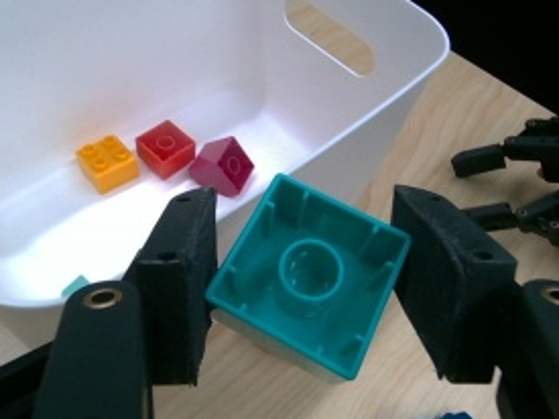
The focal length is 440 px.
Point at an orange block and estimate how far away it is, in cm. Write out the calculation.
Position in the image: (106, 159)
Opposite edges: (84, 174), (130, 151)
Size in pixels = √((130 − 84)² + (174 − 151)²) = 51 px
Actual size ≈ 3.5 cm
Distance = focal length × actual size ÷ size in pixels = 440 × 3.5 ÷ 51 = 30.2 cm
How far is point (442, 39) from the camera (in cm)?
23.5
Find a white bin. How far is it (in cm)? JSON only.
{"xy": [21, 55], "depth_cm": 25.1}
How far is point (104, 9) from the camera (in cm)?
27.1
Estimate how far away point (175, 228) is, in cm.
8.3
